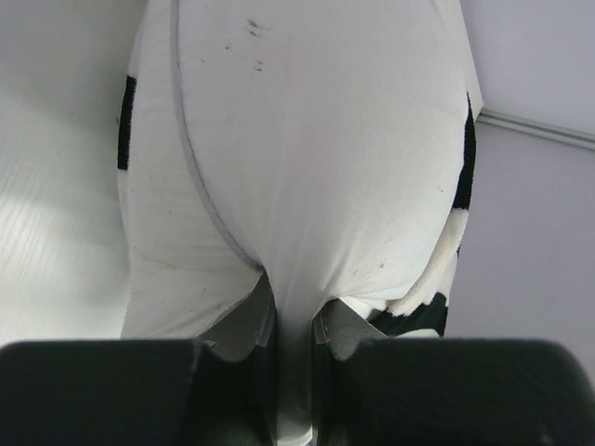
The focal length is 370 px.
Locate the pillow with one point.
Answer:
(316, 139)

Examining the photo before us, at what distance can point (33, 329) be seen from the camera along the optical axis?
31.9cm

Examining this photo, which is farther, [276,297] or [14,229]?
[14,229]

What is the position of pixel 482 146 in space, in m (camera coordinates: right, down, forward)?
(0.521, -0.227, 0.965)

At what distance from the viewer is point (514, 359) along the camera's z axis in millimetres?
31

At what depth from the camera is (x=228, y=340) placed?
0.239ft

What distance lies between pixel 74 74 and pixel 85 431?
287 mm

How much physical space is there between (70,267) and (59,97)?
0.477ft

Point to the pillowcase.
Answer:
(436, 308)

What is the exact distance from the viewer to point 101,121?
0.905 ft

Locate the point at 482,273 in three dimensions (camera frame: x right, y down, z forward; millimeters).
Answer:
(487, 111, 905)

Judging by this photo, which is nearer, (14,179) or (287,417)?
(287,417)

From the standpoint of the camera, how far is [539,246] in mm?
849

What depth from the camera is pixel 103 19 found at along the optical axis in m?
0.249

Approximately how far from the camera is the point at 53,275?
0.311 meters

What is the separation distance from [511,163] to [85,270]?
98.3 centimetres

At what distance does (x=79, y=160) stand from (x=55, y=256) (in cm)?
8.8

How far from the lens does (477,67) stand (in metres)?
0.775
